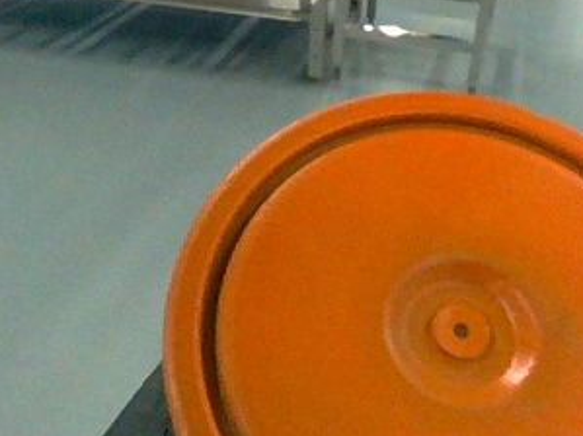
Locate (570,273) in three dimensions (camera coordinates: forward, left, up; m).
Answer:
(0.068, -0.024, -0.005)

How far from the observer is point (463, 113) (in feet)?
0.229

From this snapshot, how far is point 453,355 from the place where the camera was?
0.068m

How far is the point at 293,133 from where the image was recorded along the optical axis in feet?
0.229

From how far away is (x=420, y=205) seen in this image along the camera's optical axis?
0.225 ft

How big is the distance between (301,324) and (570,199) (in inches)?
1.02

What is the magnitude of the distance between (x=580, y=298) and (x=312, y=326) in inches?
0.91

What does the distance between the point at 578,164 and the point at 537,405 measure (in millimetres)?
21

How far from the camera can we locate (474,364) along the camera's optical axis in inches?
2.68

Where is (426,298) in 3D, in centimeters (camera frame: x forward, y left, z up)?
(6.8, -1.2, -0.7)

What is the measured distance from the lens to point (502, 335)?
6.8cm

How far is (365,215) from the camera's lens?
68mm

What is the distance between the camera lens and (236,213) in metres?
0.069

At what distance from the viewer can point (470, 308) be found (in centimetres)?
6.8

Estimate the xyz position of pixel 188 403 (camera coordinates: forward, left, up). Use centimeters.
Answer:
(6.7, 0.9, -1.6)

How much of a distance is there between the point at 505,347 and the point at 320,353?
0.63 inches
